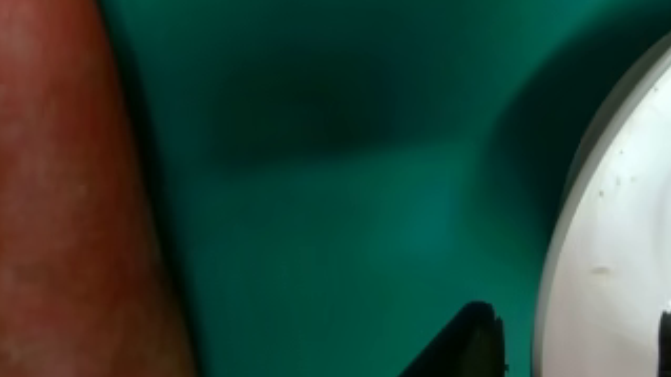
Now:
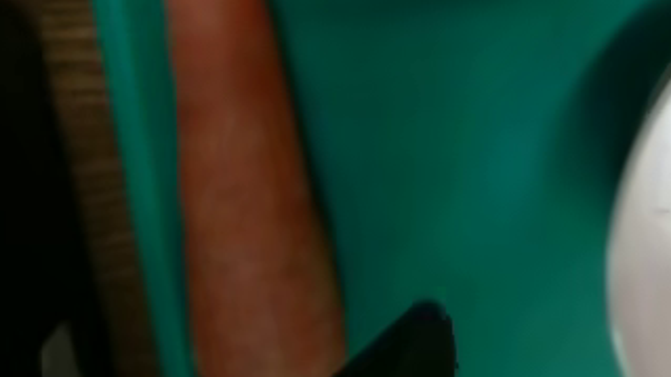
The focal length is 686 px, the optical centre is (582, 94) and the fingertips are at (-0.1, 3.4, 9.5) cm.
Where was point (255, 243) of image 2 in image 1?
[72, 334]
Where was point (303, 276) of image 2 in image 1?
[144, 376]
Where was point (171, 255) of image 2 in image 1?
out of view
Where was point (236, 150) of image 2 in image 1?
[50, 212]
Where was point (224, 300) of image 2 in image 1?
out of view
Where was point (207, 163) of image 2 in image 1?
[5, 229]
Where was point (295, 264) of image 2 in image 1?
[131, 359]
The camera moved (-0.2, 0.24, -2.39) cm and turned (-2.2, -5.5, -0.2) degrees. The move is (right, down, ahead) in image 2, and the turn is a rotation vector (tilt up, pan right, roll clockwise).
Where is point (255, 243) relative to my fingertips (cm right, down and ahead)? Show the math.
In image 1: (72, 334)
Lens distortion: small
With the camera's turn undone = (72, 334) rotated by (2.2, 5.5, 0.2) degrees = (172, 289)
Parallax in x = 172 − 255 = -83 px
Pixels from centre = 172 − 582 = -410 px
Depth = (focal length × move right − pixels from centre × move ahead) / parallax = (686 × (-0.2) − (-410) × (-2.39)) / (-83) = (-137.2 − 979.9) / (-83) = -1117.1 / (-83) = 13.5 cm
Right of the camera = (x − centre x) × depth / focal length = (255 − 582) × 13.5 / 686 = -6.4 cm
Down from the camera = (y − centre y) × depth / focal length = (243 − 94) × 13.5 / 686 = 2.9 cm
Offset = (right, down, depth) − fingertips = (-6.4, 2.9, 13.5) − (-0.1, 3.4, 9.5) = (-6.3, -0.5, 4.0) cm
Between the fingers? no
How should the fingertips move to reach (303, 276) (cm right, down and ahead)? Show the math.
In image 1: (144, 376)
Lens distortion: small
With the camera's turn undone = (144, 376) rotated by (2.2, 5.5, 0.2) degrees = (236, 330)
Parallax in x = 236 − 303 = -67 px
Pixels from centre = 236 − 582 = -346 px
Depth = (focal length × move right − pixels from centre × move ahead) / parallax = (686 × (-0.2) − (-346) × (-2.39)) / (-67) = (-137.2 − 826.94) / (-67) = -964.14 / (-67) = 14.4 cm
Right of the camera = (x − centre x) × depth / focal length = (303 − 582) × 14.4 / 686 = -5.9 cm
Down from the camera = (y − centre y) × depth / focal length = (276 − 94) × 14.4 / 686 = 3.8 cm
Offset = (right, down, depth) − fingertips = (-5.9, 3.8, 14.4) − (-0.1, 3.4, 9.5) = (-5.8, 0.4, 4.9) cm
Between the fingers? no
